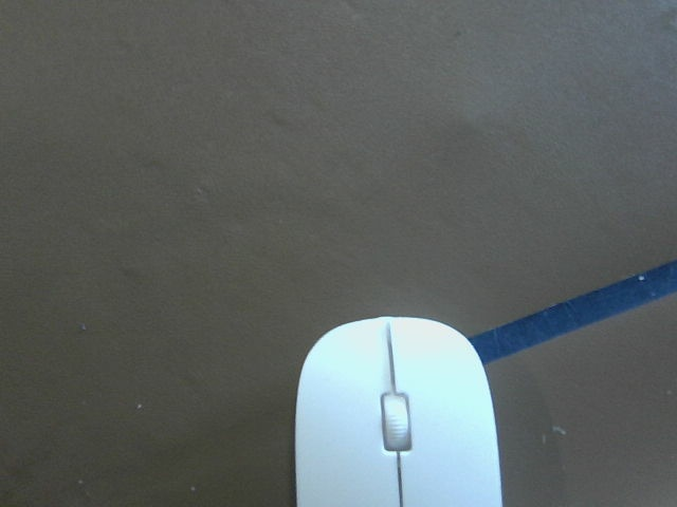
(1) how far away is point column 488, row 343 from the camera in this shot
Give it in centimetres.
Solution: Roughly 15.8 cm.
(2) distance from camera to point column 438, row 237, in centimetres?
Solution: Roughly 15.7 cm.
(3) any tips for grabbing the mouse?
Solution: Grip it gently by its two sides and keep off the buttons and scroll wheel.
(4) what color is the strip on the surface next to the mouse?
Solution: dark blue
(5) Estimate how far from the lens the mouse at pixel column 349, row 423 is. Give it in centimetres.
Solution: Roughly 13.5 cm.
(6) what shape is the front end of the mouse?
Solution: It's smoothly rounded, with curved corners.
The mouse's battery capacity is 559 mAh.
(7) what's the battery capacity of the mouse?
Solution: 559 mAh
